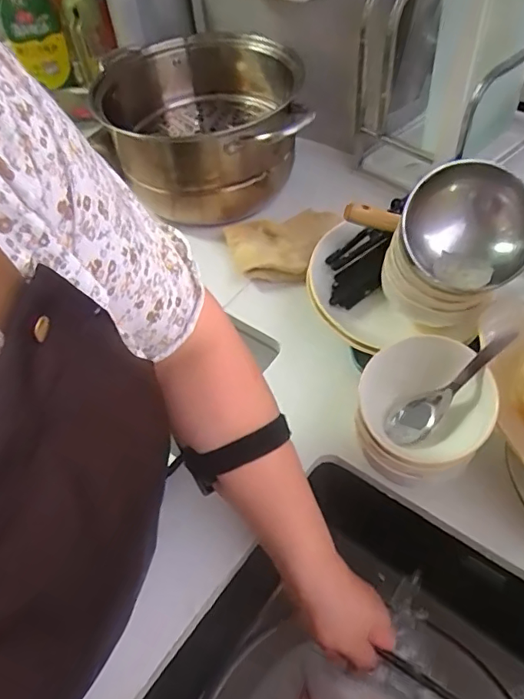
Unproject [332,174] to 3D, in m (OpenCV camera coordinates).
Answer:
(0.114, -0.283, 0.847)

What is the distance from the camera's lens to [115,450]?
0.285 meters

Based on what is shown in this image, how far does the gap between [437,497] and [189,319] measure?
288mm

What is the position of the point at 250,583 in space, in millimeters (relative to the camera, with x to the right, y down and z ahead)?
(-14, 280, 626)

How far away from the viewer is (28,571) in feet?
0.763

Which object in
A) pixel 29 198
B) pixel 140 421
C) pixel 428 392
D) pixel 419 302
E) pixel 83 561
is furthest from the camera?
pixel 419 302

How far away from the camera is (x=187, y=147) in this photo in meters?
0.665

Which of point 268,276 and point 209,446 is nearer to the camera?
point 209,446

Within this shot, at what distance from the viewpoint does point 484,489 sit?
474mm

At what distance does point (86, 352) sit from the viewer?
0.257 meters

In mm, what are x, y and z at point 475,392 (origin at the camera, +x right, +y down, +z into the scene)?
(183, 37, 448)

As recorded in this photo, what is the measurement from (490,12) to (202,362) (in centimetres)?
55.4

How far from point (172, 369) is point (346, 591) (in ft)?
0.731

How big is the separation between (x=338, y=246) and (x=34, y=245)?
419 mm

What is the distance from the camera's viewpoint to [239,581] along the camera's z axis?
0.627 metres

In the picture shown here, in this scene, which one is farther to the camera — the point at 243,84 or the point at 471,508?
the point at 243,84

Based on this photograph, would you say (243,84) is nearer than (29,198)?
No

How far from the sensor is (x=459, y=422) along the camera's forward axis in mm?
453

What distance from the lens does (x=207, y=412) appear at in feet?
1.286

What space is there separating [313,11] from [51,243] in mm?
653

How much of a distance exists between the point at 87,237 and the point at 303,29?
2.102ft

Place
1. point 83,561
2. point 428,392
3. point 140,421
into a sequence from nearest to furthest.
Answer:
point 83,561 < point 140,421 < point 428,392

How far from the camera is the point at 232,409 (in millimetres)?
393
